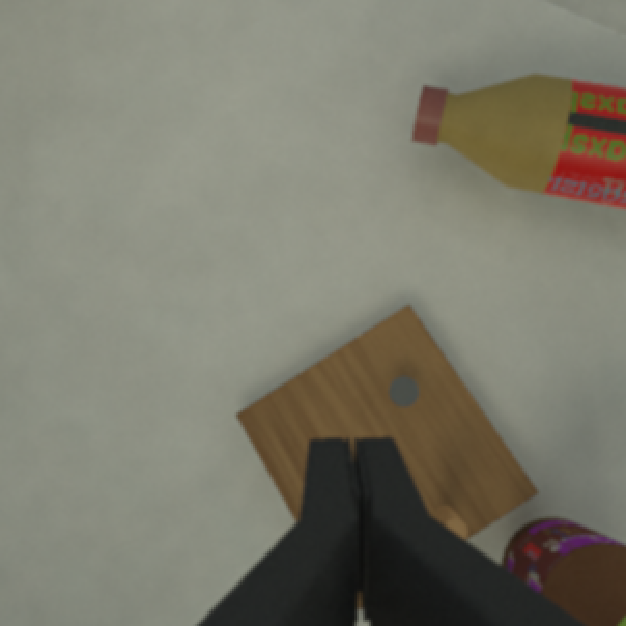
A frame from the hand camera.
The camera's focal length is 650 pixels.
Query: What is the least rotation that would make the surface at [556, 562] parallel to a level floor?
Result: roughly 90 deg
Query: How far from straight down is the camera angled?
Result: roughly 12 deg
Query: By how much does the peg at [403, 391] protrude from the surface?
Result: roughly 11 millimeters
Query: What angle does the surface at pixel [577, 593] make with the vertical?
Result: roughly 26 deg
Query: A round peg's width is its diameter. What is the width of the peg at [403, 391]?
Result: roughly 14 millimeters
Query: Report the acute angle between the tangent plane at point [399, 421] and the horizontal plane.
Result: roughly 0 deg
